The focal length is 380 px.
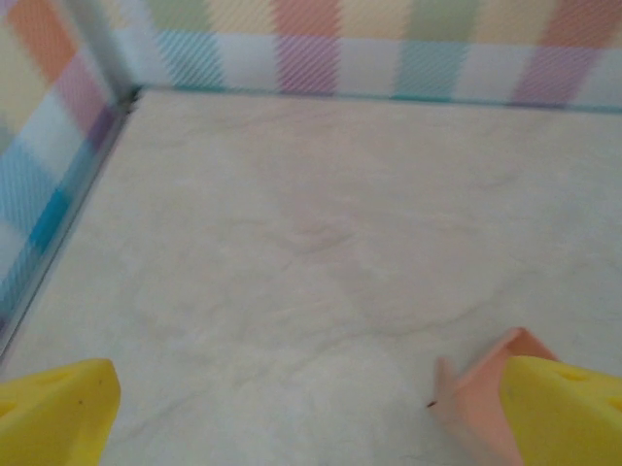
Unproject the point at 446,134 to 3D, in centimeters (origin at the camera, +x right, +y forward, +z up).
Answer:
(19.5, 52.6, 13.8)

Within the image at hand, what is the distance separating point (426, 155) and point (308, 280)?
239mm

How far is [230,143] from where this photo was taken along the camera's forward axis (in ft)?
1.72

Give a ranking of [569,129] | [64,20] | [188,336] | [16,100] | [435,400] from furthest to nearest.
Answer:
1. [569,129]
2. [64,20]
3. [16,100]
4. [188,336]
5. [435,400]

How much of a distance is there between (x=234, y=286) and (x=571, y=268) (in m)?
0.37

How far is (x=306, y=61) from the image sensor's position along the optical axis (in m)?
0.55

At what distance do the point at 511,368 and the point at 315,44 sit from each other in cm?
53.1

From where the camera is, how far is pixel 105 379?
8.9 cm

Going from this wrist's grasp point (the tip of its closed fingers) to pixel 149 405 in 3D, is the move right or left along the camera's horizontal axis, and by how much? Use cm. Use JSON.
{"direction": "left", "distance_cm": 14.4}

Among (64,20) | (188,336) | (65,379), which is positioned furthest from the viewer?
(64,20)

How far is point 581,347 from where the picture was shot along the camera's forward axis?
367 millimetres

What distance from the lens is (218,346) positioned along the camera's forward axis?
0.38m

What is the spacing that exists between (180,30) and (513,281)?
0.54m

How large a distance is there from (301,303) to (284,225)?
10.0 cm

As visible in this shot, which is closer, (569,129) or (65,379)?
(65,379)

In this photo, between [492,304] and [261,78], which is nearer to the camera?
[492,304]

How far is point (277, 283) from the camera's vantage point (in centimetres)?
41.0

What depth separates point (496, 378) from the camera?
1.156 feet

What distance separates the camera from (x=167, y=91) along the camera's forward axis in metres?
0.59

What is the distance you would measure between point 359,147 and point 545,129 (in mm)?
265

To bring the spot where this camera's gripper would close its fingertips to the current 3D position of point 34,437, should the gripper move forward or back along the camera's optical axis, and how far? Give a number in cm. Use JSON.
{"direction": "back", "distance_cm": 2.6}

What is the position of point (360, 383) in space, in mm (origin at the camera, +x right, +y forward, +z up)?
(51, 353, -139)

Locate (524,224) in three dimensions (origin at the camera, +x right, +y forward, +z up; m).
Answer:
(0.257, 0.445, 0.011)

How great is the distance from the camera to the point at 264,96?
0.58 meters

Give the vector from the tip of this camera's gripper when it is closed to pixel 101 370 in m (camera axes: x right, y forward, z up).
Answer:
(-0.048, -0.006, 0.004)

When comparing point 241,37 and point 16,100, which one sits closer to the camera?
point 16,100

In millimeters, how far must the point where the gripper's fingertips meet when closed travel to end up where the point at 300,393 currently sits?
280
